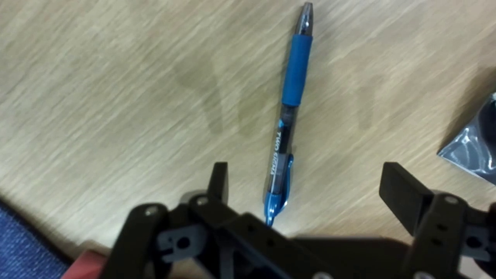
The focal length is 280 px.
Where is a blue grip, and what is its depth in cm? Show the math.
Position in the image: (295, 78)
Edges: (290, 105), (303, 35)
Span in the image = √((303 − 290)² + (105 − 35)²) = 71 px
Real span ≈ 3.6 cm
Distance from the camera = focal length × real span / span in the image = 280 × 3.6 / 71 = 14.2 cm
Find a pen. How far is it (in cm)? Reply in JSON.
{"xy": [279, 173], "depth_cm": 17.1}
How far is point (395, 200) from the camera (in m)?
0.144
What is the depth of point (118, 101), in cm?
16.5
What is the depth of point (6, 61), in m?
0.155
